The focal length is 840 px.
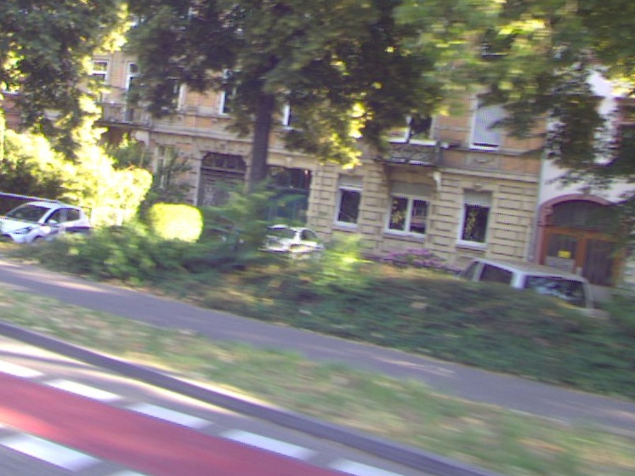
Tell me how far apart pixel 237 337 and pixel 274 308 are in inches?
68.2

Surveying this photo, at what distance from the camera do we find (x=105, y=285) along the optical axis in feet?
36.7

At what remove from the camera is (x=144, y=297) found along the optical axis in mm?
10689

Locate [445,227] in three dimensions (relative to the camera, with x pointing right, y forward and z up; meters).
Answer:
(4.84, 33.76, 0.44)

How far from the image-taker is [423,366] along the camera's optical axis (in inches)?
338

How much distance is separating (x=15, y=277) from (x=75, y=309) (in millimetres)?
2319

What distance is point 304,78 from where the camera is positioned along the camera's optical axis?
20041 millimetres

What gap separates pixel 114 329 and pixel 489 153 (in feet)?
87.3

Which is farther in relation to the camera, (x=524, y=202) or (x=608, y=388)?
(x=524, y=202)

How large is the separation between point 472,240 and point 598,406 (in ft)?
101

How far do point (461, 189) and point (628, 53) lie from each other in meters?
18.5

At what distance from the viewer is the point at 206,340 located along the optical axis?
8107mm

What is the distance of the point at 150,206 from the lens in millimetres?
36672

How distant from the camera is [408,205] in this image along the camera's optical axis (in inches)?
1356

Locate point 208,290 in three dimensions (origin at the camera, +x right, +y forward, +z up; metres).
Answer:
(-1.43, 10.88, -0.65)

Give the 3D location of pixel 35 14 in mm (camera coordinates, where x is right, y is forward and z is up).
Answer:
(-8226, 23331, 6265)

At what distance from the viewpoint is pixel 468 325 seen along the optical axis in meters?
9.64

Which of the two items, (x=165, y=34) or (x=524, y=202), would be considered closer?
(x=165, y=34)

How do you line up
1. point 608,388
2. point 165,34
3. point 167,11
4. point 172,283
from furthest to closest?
point 165,34 > point 167,11 > point 172,283 > point 608,388

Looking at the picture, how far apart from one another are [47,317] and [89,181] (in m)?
24.5

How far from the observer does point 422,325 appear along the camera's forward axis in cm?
969

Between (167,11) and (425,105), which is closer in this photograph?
(167,11)

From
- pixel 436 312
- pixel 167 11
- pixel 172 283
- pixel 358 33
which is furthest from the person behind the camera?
pixel 167 11
